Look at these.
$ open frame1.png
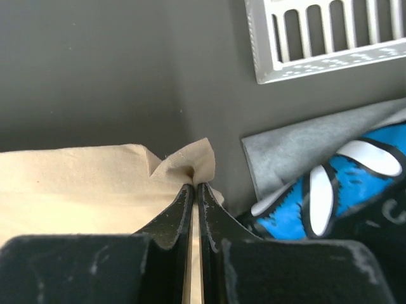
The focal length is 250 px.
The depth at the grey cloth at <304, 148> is 268 mm.
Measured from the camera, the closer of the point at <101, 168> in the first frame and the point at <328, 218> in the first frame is the point at <101, 168> in the first frame.
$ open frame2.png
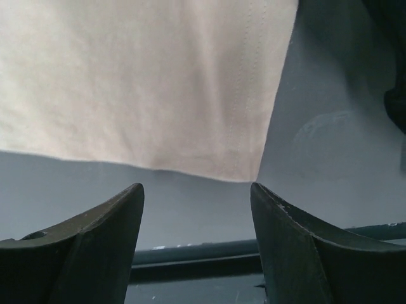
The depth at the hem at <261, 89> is 131 mm.
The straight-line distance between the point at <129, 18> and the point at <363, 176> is 162 mm.
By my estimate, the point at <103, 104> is 138 mm from the camera.
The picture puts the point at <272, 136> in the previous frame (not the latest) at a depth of 274 mm.
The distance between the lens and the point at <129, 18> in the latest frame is 117 mm.
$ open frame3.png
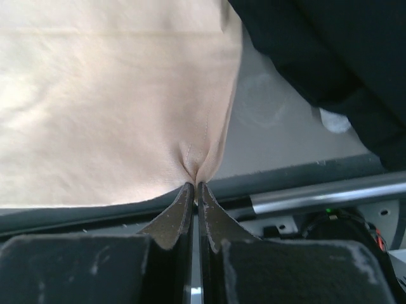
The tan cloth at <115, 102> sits 222 mm from the camera.
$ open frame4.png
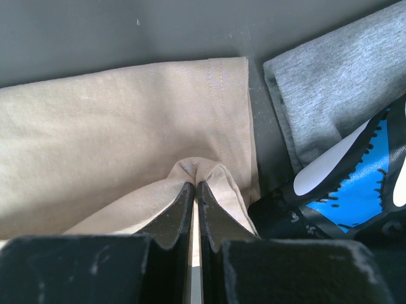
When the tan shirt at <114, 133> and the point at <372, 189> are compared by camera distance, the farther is the tan shirt at <114, 133>.
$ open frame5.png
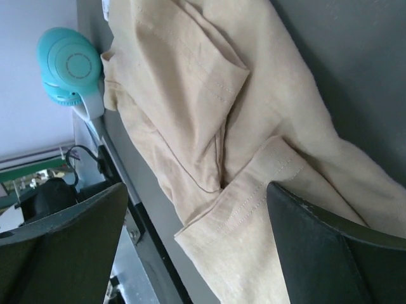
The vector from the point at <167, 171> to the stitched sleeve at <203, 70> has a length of 124 mm.
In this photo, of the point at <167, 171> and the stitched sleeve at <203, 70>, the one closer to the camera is the stitched sleeve at <203, 70>.
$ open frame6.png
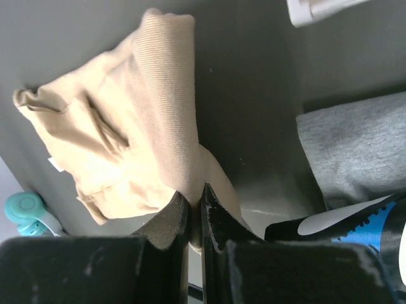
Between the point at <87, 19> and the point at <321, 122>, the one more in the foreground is the point at <321, 122>.
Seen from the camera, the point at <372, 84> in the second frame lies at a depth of 128 mm.
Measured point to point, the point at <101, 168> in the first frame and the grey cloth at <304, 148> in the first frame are 207 mm apart.
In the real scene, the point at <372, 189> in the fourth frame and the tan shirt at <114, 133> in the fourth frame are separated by 168 mm, point to point.
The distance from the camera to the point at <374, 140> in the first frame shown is 235 mm.
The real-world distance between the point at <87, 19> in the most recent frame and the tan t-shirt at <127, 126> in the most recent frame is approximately 116 mm.
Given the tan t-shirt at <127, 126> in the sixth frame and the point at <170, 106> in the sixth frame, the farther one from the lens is the tan t-shirt at <127, 126> in the sixth frame.
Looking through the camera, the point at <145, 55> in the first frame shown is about 288 mm away.
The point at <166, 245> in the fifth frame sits 360 mm from the camera.
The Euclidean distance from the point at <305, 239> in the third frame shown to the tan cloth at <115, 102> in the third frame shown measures 233 mm.
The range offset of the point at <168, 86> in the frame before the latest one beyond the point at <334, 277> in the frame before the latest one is 109 mm.
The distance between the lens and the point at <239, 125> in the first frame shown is 292 mm.
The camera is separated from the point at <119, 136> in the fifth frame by 401 mm.
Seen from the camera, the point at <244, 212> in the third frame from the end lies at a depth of 173 mm.
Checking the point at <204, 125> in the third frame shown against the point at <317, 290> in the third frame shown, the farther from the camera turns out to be the point at <204, 125> in the third frame shown.
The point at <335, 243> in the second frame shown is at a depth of 64 mm.
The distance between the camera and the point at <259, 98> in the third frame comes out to 217 mm.
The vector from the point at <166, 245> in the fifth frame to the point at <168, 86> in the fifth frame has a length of 255 mm.
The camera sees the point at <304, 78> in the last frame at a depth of 168 mm.
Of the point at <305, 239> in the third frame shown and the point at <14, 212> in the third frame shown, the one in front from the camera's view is the point at <305, 239> in the third frame shown.
